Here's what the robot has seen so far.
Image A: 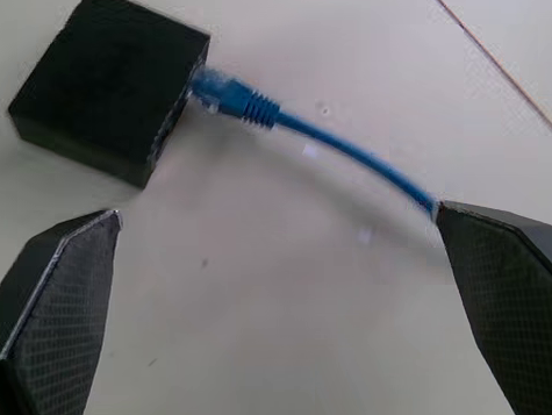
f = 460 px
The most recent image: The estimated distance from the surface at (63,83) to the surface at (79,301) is 8.7 cm.
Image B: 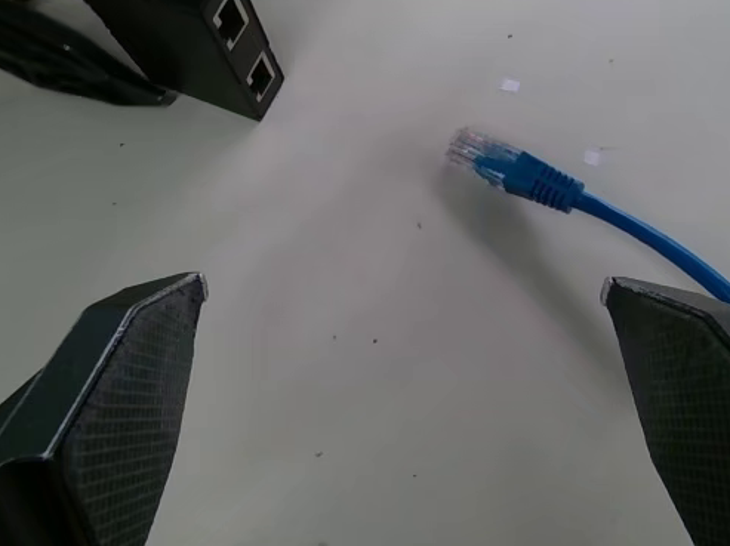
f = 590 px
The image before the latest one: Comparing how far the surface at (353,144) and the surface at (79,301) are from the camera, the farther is the surface at (353,144).
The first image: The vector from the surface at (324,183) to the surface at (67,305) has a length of 11.0 cm.
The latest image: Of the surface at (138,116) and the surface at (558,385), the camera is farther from the surface at (138,116).
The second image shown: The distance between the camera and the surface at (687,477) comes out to 7.7 cm.
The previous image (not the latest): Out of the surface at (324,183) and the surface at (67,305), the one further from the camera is the surface at (324,183).
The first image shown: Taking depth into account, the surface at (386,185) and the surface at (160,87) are 8.7 cm apart.
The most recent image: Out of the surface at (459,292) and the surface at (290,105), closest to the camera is the surface at (459,292).
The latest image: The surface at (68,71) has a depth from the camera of 18.0 cm.
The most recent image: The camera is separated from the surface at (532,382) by 14.8 cm.
